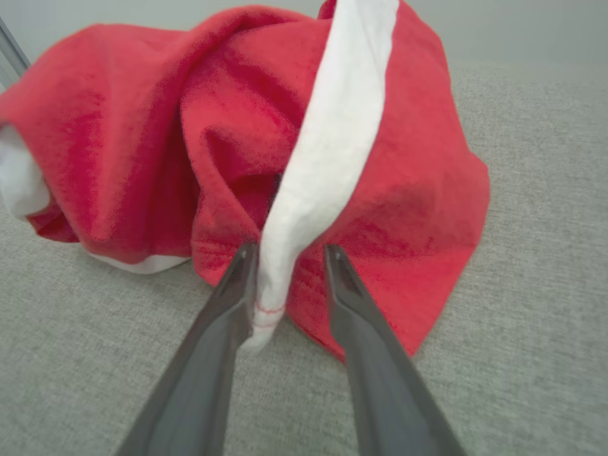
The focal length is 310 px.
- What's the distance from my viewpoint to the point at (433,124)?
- 11.1 cm
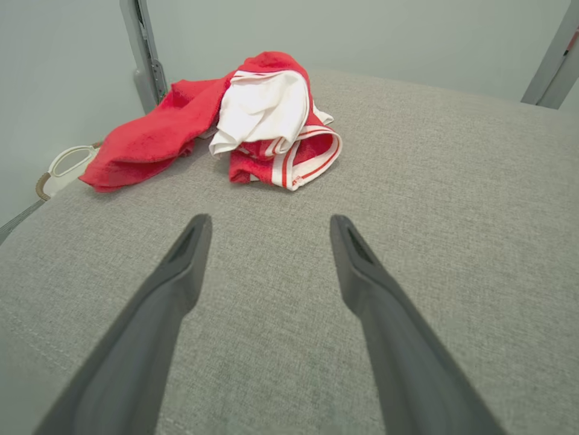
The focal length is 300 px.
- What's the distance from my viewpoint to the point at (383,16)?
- 61.6 cm
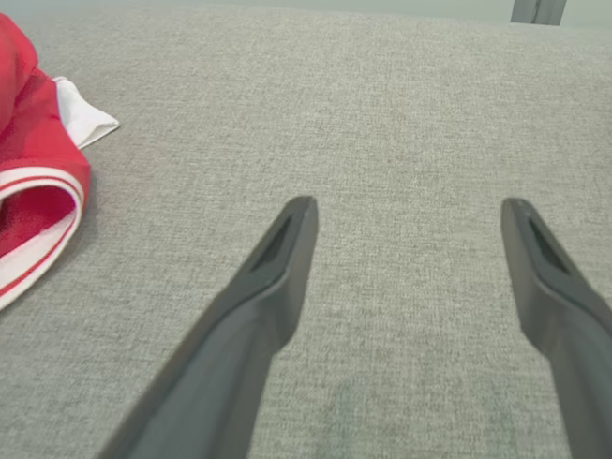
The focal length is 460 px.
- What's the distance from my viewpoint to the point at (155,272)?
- 19.1 cm
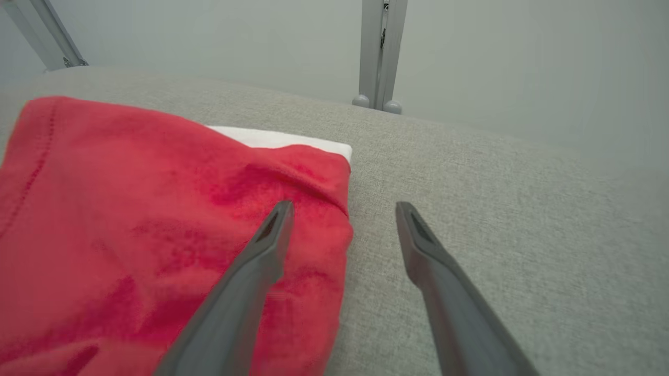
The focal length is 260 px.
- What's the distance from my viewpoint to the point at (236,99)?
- 28.6 cm
